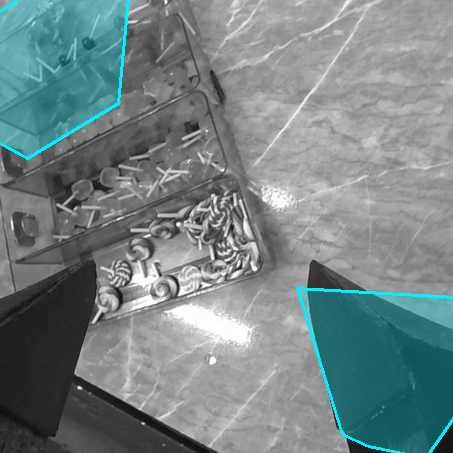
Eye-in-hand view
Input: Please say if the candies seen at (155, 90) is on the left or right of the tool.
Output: left
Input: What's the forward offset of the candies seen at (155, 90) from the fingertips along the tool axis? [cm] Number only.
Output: 26.3
